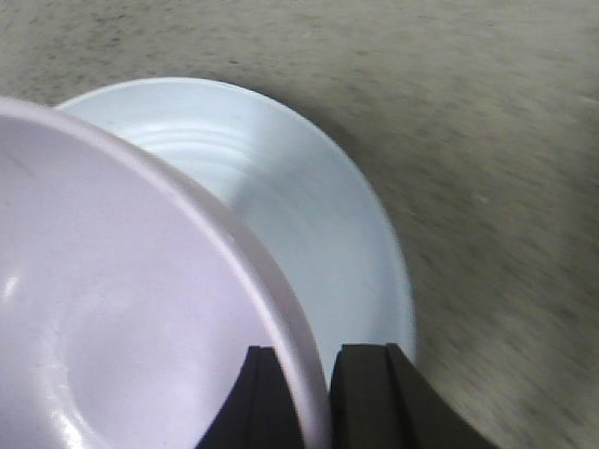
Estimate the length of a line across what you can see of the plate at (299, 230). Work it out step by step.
Actual size ≈ 17.1 cm
Edge pixels: (150, 79), (415, 347)
Apparent size = √((415 − 150)² + (347 − 79)²) = 377 px
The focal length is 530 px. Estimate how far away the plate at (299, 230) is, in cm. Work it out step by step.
Distance = focal length × actual size ÷ apparent size = 530 × 17.1 ÷ 377 = 24.0 cm
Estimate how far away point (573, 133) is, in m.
0.249
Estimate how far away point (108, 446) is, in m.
0.155
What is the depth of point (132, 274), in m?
0.146
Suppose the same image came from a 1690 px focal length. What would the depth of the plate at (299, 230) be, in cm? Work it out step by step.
Distance = focal length × actual size ÷ apparent size = 1690 × 17.1 ÷ 377 = 76.7 cm
